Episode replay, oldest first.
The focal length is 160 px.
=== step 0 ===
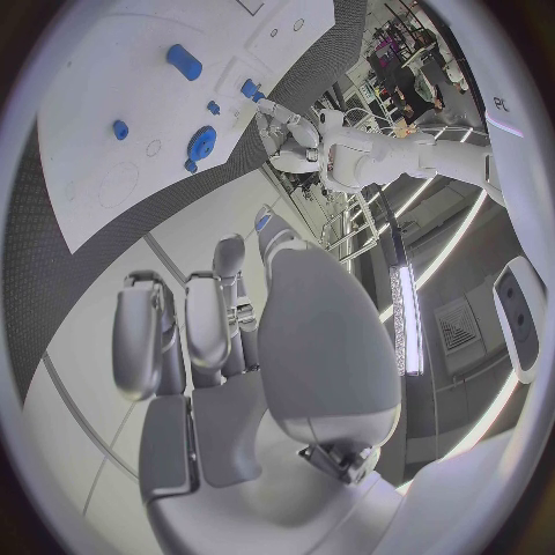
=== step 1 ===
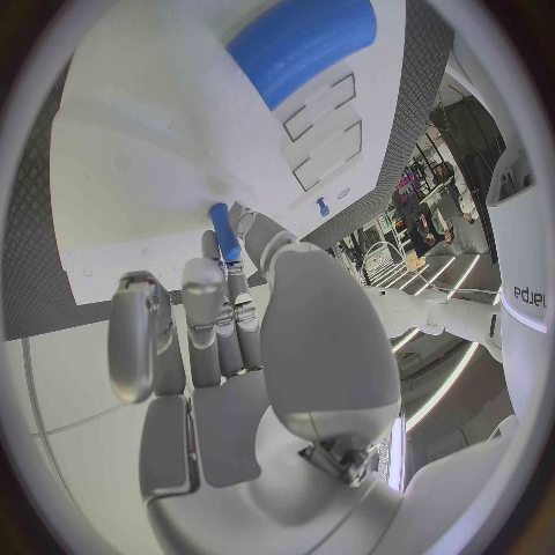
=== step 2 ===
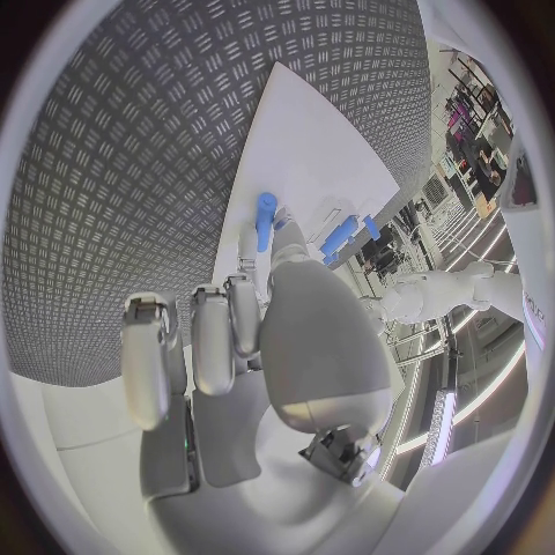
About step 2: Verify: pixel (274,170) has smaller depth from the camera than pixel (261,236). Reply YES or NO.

YES.

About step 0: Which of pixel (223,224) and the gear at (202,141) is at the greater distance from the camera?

pixel (223,224)

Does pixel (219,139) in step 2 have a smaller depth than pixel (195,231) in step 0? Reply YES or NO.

YES.

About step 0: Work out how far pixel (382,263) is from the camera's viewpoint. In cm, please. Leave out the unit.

215.4

